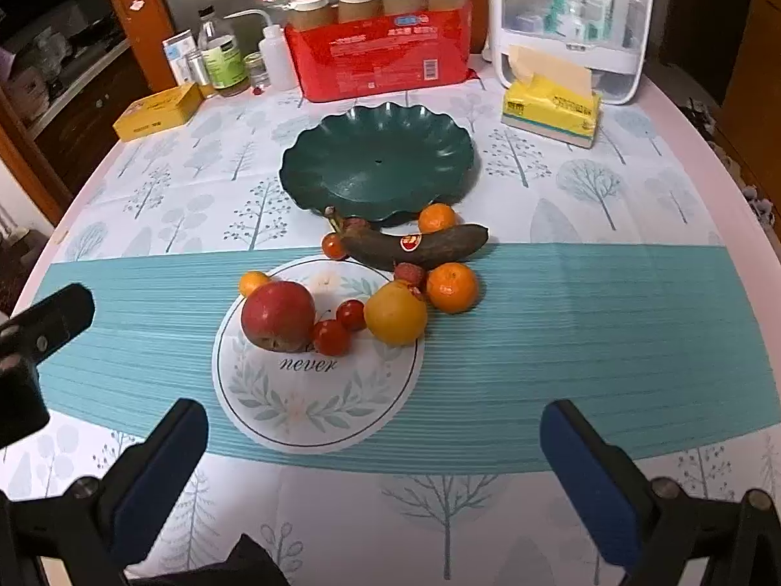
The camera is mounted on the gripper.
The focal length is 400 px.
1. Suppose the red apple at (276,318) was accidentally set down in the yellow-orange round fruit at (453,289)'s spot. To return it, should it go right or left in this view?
Left
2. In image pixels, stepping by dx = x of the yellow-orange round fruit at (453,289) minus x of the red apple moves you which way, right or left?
Right
